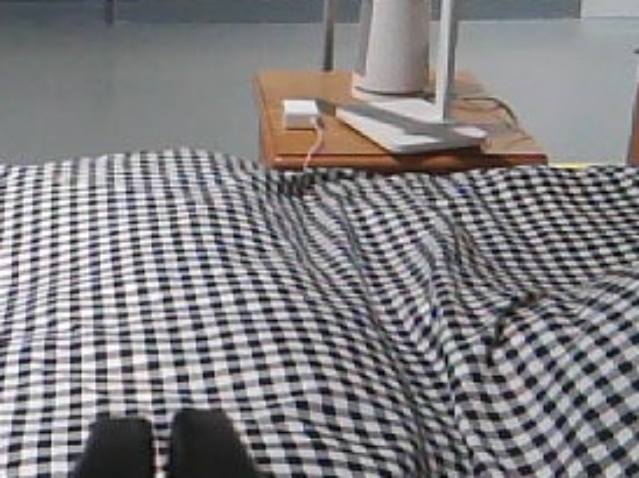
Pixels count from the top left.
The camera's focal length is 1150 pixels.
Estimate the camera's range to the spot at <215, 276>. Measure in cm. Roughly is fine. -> About 108 cm from the camera.
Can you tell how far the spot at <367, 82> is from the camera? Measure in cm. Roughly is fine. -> That's 194 cm.
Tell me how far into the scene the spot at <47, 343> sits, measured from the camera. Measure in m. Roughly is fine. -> Looks like 0.97 m.
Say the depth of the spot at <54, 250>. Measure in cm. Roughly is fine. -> 115 cm from the camera.
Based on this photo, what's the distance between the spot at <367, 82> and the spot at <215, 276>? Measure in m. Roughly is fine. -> About 0.93 m.
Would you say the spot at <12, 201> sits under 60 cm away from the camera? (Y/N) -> N.
